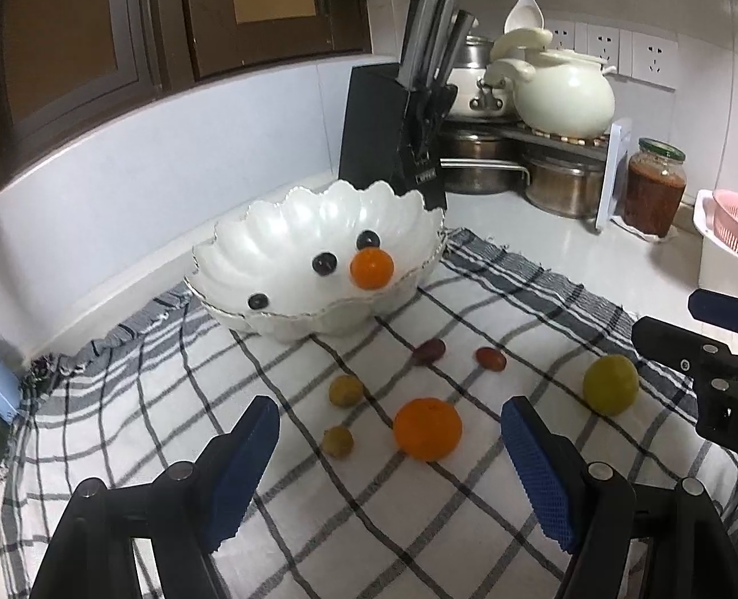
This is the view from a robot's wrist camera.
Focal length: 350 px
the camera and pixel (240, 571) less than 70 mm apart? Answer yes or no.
No
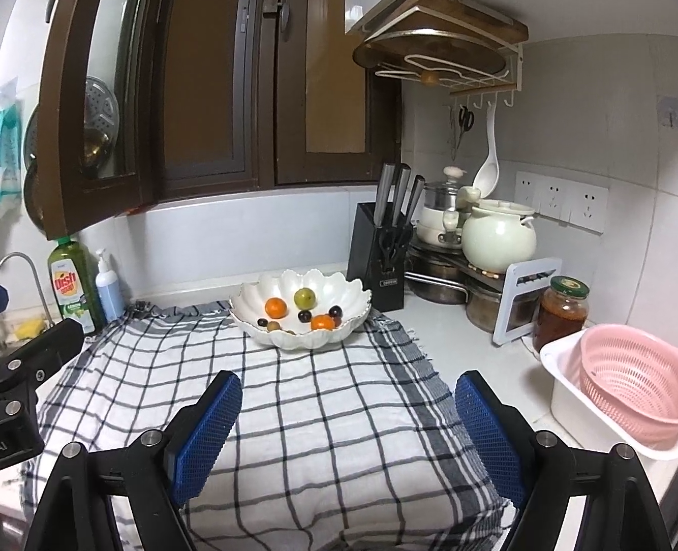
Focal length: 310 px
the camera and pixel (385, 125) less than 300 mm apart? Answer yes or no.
No
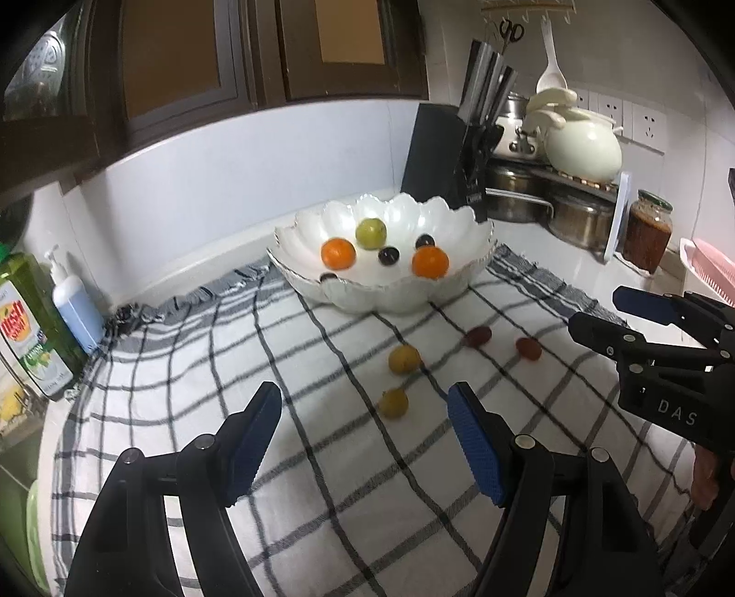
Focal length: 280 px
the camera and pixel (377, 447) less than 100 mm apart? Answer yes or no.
No
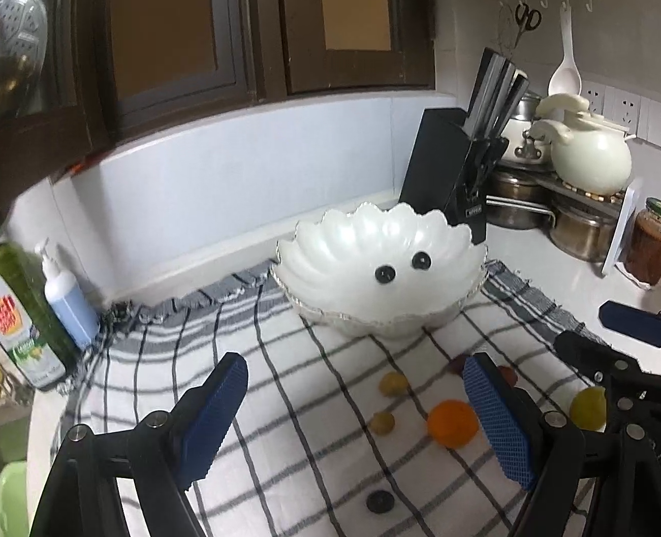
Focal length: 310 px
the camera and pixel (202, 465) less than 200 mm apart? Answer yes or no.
Yes
